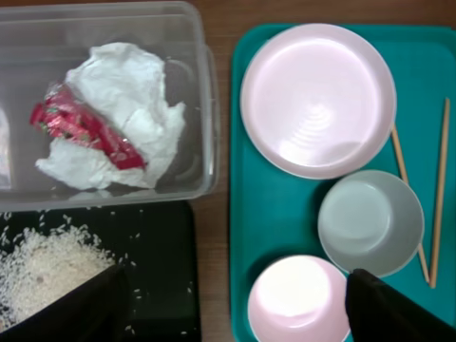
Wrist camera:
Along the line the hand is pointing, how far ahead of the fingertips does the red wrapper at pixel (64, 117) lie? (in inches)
10.5
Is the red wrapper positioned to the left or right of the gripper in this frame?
left
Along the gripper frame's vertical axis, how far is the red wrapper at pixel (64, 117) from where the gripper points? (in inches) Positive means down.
1.0
